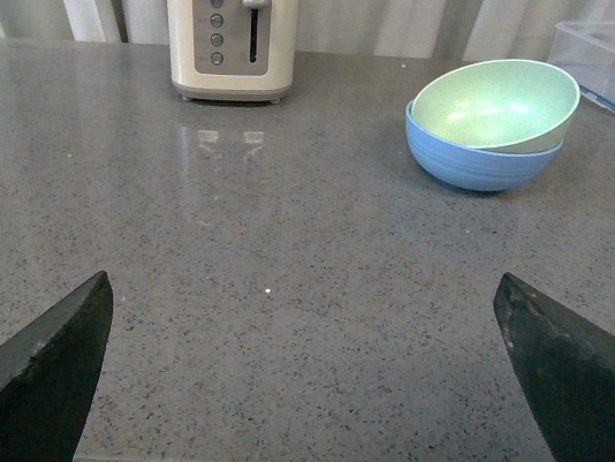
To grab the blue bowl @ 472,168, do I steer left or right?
right
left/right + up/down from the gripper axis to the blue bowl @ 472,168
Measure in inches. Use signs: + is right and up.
(7.1, -4.4)
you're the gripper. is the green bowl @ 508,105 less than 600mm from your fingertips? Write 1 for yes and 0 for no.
1
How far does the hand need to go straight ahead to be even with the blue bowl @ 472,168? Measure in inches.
10.9
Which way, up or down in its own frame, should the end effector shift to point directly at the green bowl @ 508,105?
down
